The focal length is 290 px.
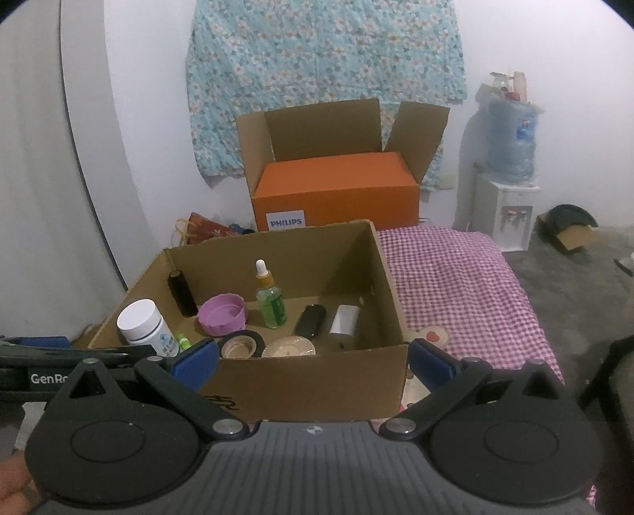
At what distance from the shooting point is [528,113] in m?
0.910

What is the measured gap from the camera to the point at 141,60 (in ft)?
2.663

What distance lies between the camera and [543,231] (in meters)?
1.381

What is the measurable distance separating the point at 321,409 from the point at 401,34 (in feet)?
4.883

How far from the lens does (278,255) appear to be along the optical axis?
407mm

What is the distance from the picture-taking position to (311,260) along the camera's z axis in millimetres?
409

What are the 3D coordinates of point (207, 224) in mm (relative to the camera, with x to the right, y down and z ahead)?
(-476, -204, 1231)

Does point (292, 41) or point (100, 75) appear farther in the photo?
point (292, 41)

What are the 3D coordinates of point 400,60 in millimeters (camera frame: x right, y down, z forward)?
(396, -977, 1077)

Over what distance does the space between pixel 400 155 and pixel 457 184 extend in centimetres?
77.0

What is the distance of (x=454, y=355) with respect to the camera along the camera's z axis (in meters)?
0.310

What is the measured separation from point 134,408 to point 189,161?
4.890 ft

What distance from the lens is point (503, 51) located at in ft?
3.113

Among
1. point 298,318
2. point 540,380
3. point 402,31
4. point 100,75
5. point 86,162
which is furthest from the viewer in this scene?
point 402,31

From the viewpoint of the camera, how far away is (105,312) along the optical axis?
1.120 metres

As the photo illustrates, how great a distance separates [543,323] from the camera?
35.52 inches

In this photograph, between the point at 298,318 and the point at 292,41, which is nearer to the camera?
the point at 298,318

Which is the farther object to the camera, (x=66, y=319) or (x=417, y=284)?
(x=66, y=319)

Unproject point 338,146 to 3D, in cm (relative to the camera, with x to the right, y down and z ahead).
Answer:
(8.7, -45.8, 102.8)

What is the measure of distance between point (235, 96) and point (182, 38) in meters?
0.472

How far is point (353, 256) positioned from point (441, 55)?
1.303 meters

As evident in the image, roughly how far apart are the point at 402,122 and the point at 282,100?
0.652 meters

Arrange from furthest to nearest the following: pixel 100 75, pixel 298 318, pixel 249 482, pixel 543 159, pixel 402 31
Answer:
1. pixel 543 159
2. pixel 402 31
3. pixel 100 75
4. pixel 298 318
5. pixel 249 482
